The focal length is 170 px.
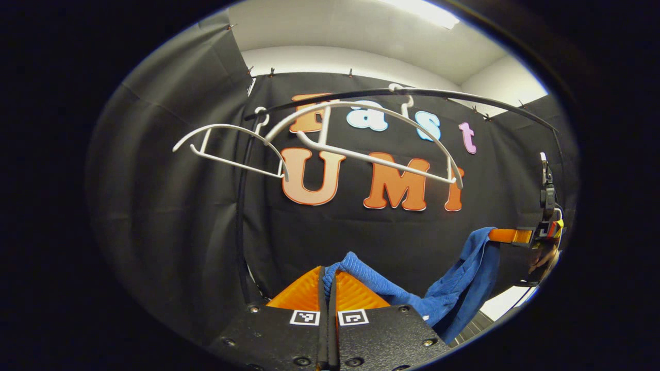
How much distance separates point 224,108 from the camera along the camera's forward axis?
0.665 meters

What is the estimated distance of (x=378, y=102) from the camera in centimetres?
89.1

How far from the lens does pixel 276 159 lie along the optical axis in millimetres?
846

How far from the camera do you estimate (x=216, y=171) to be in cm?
69.2

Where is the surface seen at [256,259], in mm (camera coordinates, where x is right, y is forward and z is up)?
(-441, 838, -486)

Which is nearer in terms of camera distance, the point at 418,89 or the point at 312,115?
the point at 418,89

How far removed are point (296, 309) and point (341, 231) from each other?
75.6cm

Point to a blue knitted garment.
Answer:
[453,288]

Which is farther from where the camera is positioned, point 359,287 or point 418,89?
point 418,89

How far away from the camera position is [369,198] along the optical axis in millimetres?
809

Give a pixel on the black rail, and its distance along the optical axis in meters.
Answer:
(413, 92), 0.237 meters

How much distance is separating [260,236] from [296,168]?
0.490 meters

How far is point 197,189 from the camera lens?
1.811 feet

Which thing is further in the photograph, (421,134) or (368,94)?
(421,134)

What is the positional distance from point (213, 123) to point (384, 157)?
91.0cm

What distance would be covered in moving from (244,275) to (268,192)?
597 millimetres

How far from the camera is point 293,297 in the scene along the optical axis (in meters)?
0.085

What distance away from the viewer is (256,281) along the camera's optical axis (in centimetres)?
78.8

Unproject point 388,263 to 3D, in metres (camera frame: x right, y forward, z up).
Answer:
(0.321, 0.791, -0.472)
